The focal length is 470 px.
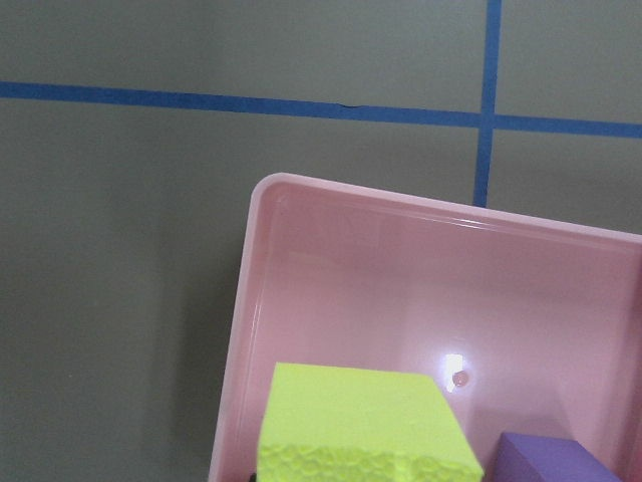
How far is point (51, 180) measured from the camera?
1.002ft

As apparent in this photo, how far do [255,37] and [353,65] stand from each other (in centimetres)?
6.7

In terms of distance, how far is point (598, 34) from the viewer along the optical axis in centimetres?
32.2

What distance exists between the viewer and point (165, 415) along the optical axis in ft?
1.080

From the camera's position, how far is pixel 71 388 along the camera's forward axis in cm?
32.3

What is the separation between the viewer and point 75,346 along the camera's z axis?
0.320m

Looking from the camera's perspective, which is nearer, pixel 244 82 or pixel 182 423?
pixel 244 82

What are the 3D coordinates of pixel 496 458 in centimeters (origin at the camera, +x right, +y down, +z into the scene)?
(13.2, 16.2, 35.0)

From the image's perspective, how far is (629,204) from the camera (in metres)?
0.338

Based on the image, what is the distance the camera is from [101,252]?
1.029ft

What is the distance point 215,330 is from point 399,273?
135 mm

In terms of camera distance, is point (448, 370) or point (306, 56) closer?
point (306, 56)

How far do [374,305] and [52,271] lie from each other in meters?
0.221

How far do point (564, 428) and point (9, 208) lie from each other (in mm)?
425

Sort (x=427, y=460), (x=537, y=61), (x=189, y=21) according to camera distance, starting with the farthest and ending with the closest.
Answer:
(x=537, y=61) → (x=189, y=21) → (x=427, y=460)

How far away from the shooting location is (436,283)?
0.332 metres

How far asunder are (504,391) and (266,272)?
197 millimetres

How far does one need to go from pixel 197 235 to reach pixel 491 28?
24.4 centimetres

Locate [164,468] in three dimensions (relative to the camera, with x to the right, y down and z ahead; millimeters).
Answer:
(-112, 161, 333)

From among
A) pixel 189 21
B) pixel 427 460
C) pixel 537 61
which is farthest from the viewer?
pixel 537 61

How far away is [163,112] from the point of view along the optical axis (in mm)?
306

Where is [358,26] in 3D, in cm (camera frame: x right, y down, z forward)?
(2.5, -14.4, 30.9)
